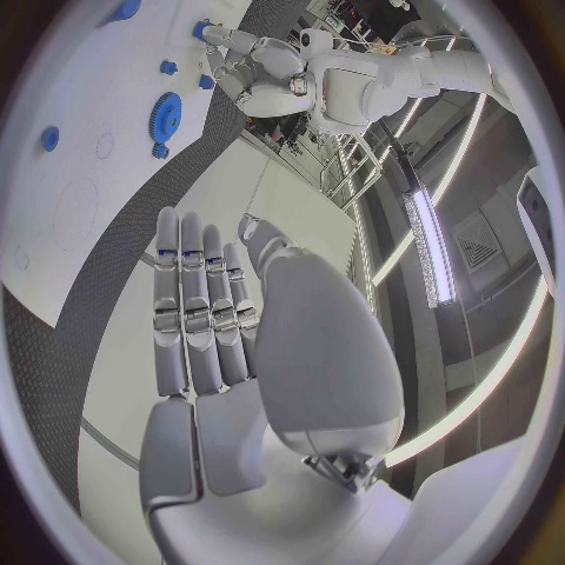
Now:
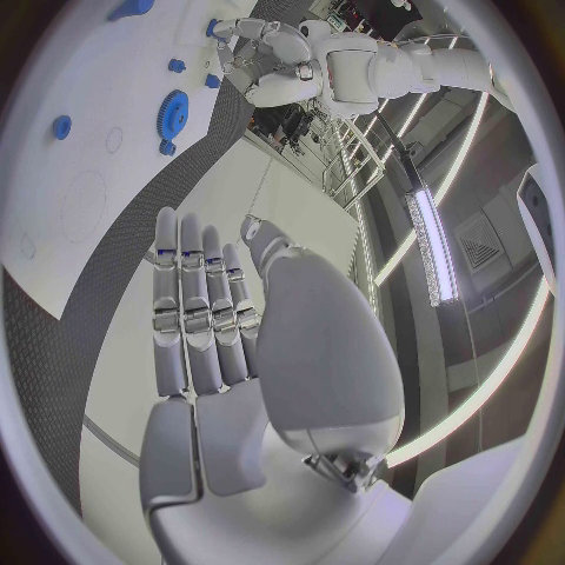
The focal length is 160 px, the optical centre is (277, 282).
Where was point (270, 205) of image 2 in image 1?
[267, 205]
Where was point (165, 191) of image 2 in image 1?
[159, 194]
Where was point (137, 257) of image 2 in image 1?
[131, 262]
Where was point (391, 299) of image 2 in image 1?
[389, 299]
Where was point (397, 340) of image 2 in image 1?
[395, 340]
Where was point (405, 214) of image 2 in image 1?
[403, 215]
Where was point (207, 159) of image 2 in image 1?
[203, 160]
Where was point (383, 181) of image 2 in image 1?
[380, 181]
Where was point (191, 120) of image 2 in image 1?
[184, 123]
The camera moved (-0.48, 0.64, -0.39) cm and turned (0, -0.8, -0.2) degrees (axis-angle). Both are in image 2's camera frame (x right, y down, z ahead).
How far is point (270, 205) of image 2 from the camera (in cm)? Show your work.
Same point in image 1: (267, 205)
Lens distortion: too large to triangulate
Depth: about 128.1 cm
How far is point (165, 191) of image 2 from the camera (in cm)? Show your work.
Same point in image 1: (159, 194)
Lens distortion: too large to triangulate
Depth: about 27.0 cm
